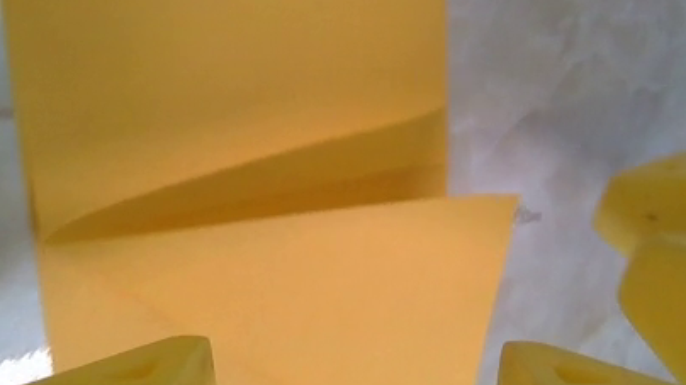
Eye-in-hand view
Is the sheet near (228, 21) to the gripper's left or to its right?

left

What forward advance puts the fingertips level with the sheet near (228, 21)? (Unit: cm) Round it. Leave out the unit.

5

